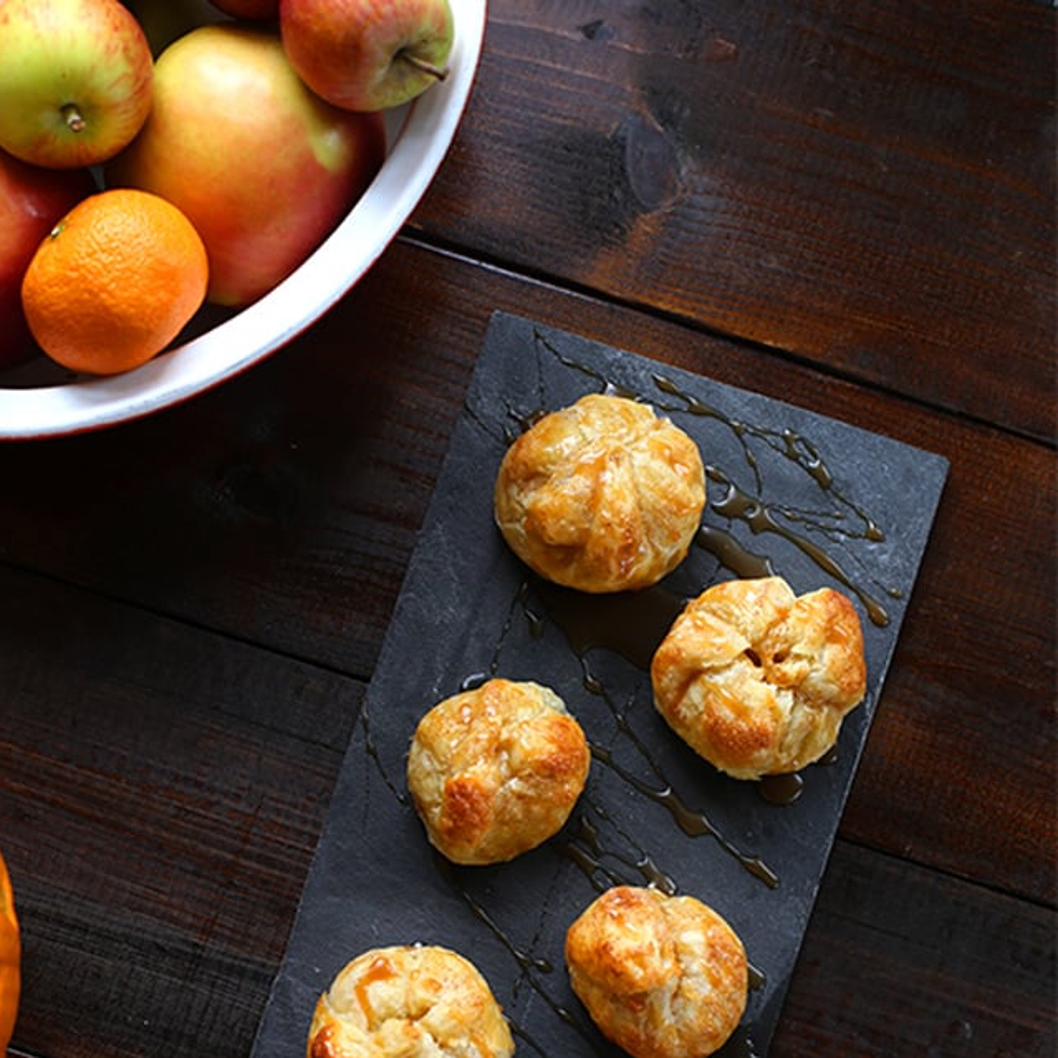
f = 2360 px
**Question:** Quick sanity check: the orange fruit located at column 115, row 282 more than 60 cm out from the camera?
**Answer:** yes

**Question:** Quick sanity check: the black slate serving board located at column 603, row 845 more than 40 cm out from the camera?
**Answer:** yes

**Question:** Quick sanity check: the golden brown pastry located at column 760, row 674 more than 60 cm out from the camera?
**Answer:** yes

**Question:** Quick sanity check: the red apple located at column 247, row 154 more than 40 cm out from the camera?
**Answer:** yes

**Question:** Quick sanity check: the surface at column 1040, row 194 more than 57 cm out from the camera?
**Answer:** yes

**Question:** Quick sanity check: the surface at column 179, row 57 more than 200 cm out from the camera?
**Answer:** no

